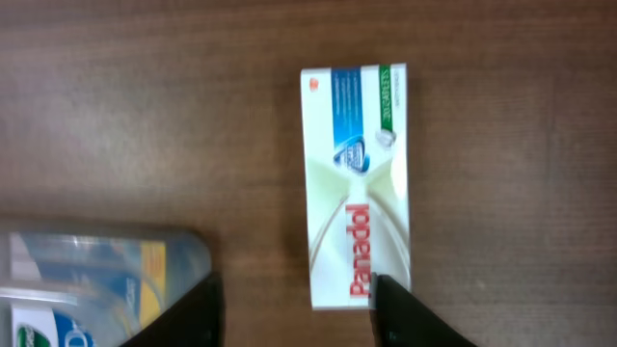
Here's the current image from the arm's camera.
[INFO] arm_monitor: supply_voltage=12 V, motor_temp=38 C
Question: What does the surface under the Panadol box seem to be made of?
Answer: It seems to be made of wood, or something with a wood-grain finish.

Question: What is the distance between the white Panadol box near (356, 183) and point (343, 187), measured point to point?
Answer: 0.7 cm

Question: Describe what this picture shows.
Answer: A mostly white Panadol box lies on a brown surface with visible grain. At the lower left is a greyish container with colourful packages in it, and the dark tips of a gripper show at the bottom edge.

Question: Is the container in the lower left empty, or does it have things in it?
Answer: It has some colourful packages in it.

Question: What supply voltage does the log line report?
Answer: The log line reports a supply voltage of 12 V.

